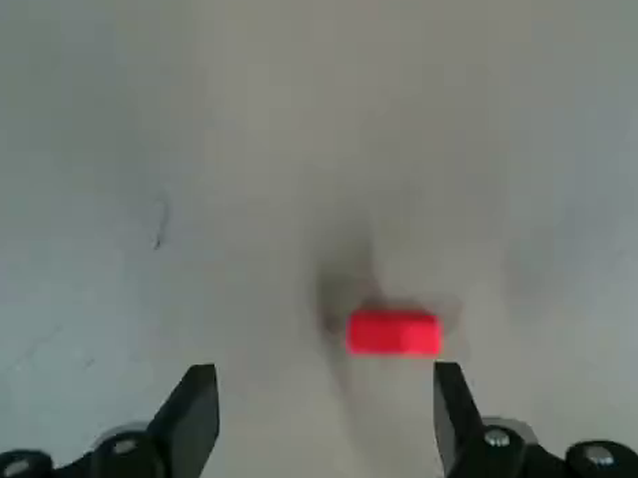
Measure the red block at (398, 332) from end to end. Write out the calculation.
Real span ≈ 3.2 cm
Endpoints: (347, 330), (441, 334)
Span in the image = √((441 - 347)² + (334 - 330)²) = 94 px
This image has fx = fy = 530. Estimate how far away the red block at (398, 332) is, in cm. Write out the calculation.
Distance from the camera = focal length · real span / span in the image = 530 · 3.2 / 94 = 18.0 cm
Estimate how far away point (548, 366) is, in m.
0.186
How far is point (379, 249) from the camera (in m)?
0.187
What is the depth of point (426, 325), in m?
0.178
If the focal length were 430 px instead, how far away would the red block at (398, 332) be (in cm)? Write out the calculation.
Distance from the camera = focal length · real span / span in the image = 430 · 3.2 / 94 = 14.6 cm
